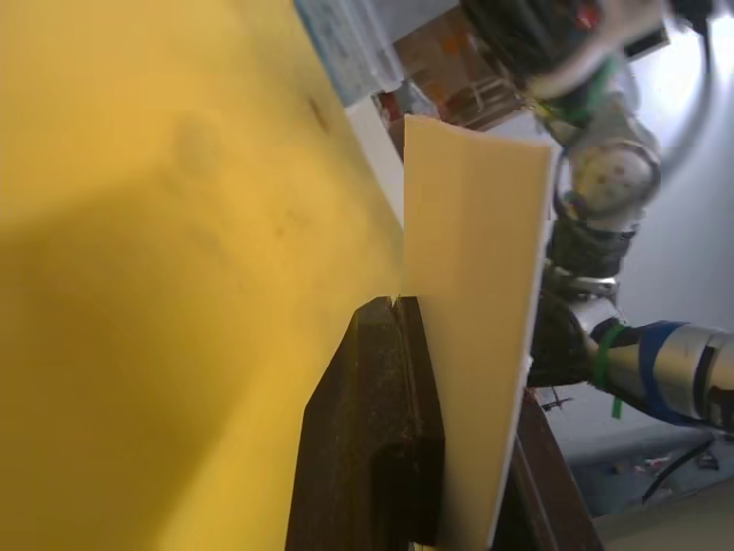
Is distance camera to pixel [325, 130] smaller than 11 inches? Write 1 for yes and 0 for no.

0

Is distance camera to pixel [283, 20] smaller than 6.2 inches? Write 1 for yes and 0 for no.

0

Is distance camera to pixel [141, 187] smaller than 3 inches? Write 1 for yes and 0 for no.

0

Is distance camera to pixel [440, 493] smaller than 5 inches? Write 1 for yes and 0 for no.

1

Is distance camera to pixel [584, 331] smaller than 7 inches? Write 1 for yes and 0 for no.

0

